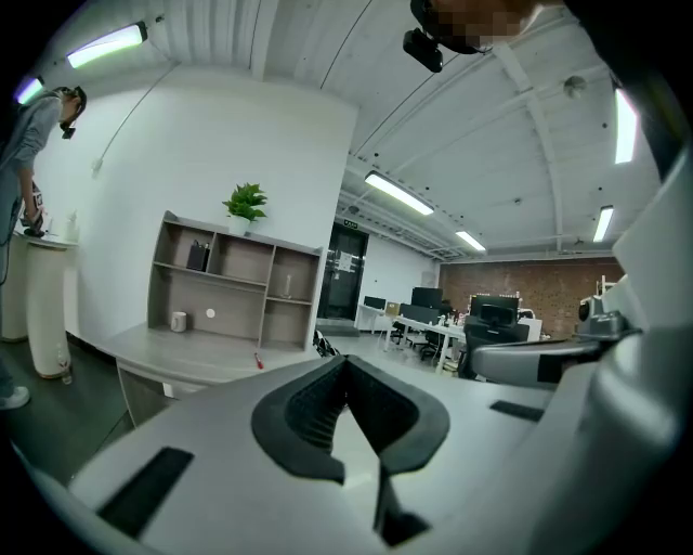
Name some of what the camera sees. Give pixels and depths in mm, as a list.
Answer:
- desk [205, 357]: 506 mm

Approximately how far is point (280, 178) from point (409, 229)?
3.307m

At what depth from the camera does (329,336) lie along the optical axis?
11.308ft

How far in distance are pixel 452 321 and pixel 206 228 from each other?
280.8cm

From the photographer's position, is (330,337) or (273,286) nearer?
(273,286)

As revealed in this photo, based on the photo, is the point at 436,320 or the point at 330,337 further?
the point at 330,337

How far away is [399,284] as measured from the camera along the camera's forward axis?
463.8 centimetres

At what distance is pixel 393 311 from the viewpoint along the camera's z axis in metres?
2.985

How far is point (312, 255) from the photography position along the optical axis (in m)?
0.911

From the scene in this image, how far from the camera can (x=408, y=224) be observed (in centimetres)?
339.9

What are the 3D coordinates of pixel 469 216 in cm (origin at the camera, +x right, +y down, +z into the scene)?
(243.6, -121.7, 269.6)

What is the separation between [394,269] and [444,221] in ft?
6.548

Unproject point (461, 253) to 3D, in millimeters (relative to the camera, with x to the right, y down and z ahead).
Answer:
(3546, -751, 4414)

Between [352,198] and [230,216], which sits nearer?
[230,216]

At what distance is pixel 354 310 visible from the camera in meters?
4.167

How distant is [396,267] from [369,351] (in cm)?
260.6

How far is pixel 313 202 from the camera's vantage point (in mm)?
1005

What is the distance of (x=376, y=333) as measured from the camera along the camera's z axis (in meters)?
4.265
